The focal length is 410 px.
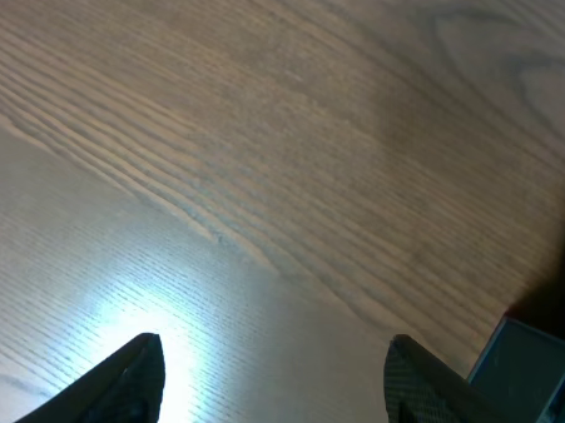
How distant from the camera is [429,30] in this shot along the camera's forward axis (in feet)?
1.143

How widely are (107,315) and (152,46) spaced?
9.18 inches

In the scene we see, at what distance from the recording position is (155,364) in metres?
0.091

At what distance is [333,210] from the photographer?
1.138 feet

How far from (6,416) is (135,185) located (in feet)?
0.752

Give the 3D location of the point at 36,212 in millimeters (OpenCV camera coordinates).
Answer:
(-210, 1, 340)

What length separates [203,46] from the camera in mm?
344

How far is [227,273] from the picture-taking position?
0.345 meters

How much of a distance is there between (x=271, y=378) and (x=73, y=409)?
1.016ft

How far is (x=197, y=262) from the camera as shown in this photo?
344 mm

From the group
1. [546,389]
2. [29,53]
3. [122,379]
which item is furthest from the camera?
[29,53]

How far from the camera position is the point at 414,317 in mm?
349

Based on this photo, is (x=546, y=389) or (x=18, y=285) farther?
(x=18, y=285)

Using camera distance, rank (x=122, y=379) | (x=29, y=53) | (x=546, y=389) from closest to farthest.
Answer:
1. (x=122, y=379)
2. (x=546, y=389)
3. (x=29, y=53)

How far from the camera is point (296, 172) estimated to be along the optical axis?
1.135 feet

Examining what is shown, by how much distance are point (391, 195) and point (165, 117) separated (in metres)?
0.203

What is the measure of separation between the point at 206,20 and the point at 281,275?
0.744 ft

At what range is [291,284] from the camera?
1.136ft

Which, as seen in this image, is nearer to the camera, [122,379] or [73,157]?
[122,379]

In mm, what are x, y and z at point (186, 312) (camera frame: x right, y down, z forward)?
(-82, 86, 344)

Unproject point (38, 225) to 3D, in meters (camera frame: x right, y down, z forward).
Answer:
(-0.209, 0.012, 0.340)

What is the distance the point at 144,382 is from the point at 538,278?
36.5 cm
